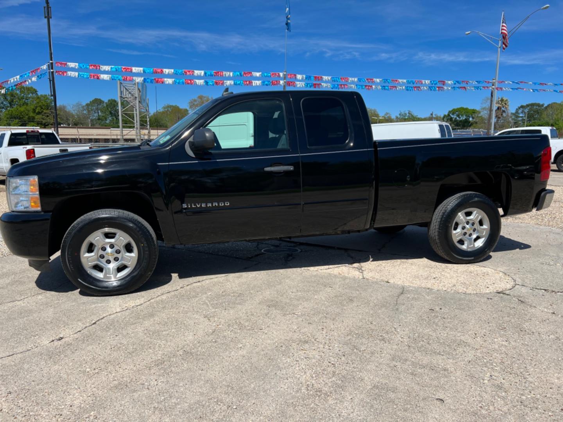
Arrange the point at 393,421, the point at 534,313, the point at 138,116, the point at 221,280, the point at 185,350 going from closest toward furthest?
1. the point at 393,421
2. the point at 185,350
3. the point at 534,313
4. the point at 221,280
5. the point at 138,116

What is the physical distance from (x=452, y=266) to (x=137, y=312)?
3.43m

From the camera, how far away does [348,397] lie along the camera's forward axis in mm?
2396

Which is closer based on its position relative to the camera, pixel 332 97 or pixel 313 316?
pixel 313 316

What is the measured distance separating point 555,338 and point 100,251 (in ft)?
12.7

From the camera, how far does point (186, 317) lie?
3.46 m

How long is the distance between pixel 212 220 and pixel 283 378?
1.88 m

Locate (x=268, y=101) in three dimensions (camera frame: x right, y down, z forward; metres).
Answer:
(-0.14, -1.12, 4.25)

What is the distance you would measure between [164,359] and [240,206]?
168 cm

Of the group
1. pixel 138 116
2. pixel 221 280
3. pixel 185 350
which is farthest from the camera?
pixel 138 116

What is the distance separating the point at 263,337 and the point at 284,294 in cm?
85

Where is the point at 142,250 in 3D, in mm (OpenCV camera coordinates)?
(-1319, 372, 3920)

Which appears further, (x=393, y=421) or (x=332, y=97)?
(x=332, y=97)

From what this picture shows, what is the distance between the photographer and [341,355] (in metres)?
2.84

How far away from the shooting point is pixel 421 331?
3.15 m

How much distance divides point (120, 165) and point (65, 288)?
1475 mm

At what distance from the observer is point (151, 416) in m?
2.25

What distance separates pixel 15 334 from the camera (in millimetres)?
3219

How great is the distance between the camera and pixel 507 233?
6484mm

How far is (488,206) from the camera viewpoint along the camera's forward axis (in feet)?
15.4

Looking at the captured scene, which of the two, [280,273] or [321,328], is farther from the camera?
[280,273]

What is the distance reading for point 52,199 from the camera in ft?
12.3

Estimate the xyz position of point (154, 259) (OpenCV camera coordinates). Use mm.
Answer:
(-1214, 462, 3963)
